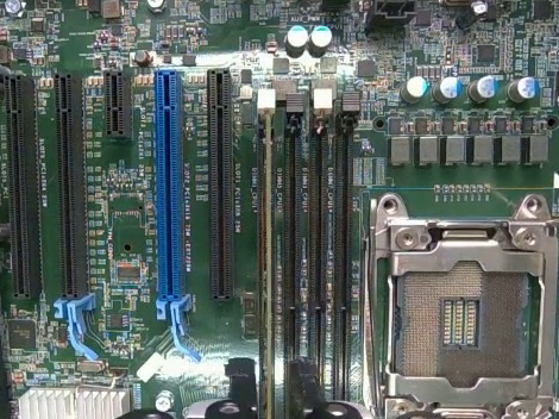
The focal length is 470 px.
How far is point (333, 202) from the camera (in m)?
0.187
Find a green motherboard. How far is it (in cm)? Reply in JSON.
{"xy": [133, 236], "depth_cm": 19.4}
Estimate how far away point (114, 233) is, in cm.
19.5
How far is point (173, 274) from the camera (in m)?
0.185
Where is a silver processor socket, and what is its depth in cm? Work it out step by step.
Pixel: (458, 325)
Endpoints: (366, 319), (556, 321)
Apparent size = √((556 − 366)² + (321 − 319)²) = 190 px
Real size ≈ 7.6 cm
Depth = focal length × real size ÷ apparent size = 470 × 7.6 ÷ 190 = 18.8 cm
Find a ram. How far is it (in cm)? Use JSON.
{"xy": [268, 283], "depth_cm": 18.7}
